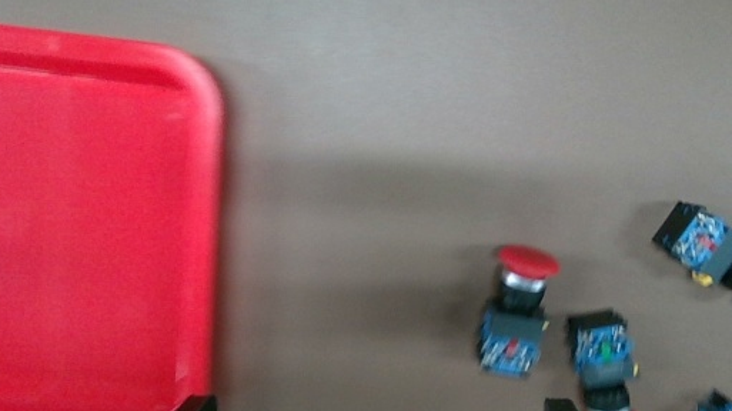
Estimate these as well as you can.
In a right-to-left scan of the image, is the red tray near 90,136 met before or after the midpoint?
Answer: After
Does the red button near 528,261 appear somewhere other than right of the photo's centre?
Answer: No
